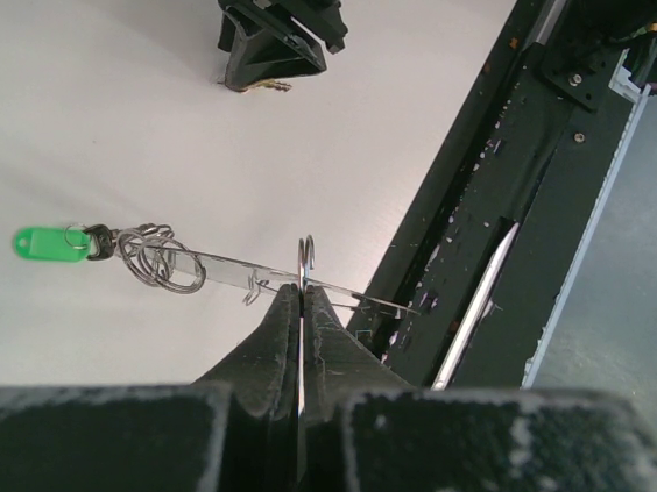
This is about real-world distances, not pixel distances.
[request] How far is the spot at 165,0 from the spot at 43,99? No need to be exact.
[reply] ~121 millimetres
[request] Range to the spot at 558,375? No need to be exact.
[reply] ~432 millimetres
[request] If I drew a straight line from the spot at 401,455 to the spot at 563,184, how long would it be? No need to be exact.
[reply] ~476 millimetres
